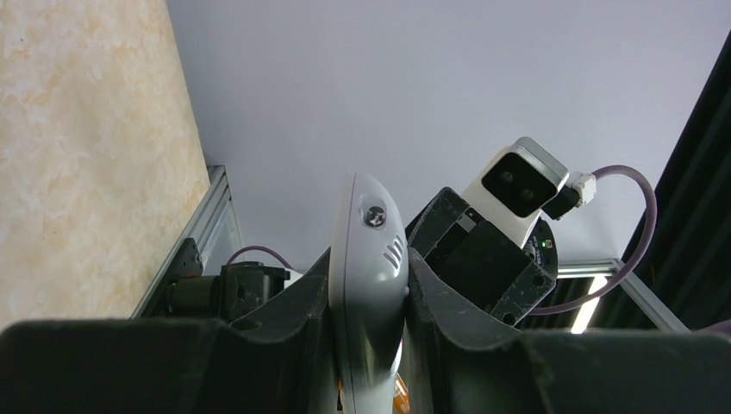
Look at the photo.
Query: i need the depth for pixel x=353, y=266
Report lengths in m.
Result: Close to 0.094 m.
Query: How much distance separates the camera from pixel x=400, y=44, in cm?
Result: Pixel x=400, y=44 sits about 63.7 cm away.
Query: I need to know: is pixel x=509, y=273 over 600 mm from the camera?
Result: No.
